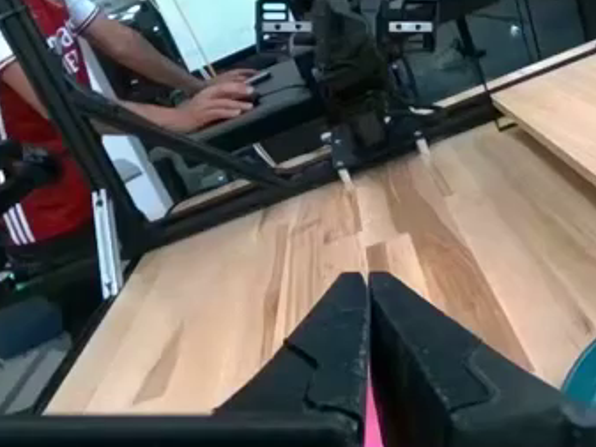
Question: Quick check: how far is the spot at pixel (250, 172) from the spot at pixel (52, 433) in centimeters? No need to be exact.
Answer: 76 cm

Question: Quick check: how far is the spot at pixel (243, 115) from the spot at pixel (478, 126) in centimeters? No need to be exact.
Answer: 54 cm

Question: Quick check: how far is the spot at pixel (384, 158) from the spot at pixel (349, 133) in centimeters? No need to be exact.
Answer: 6 cm

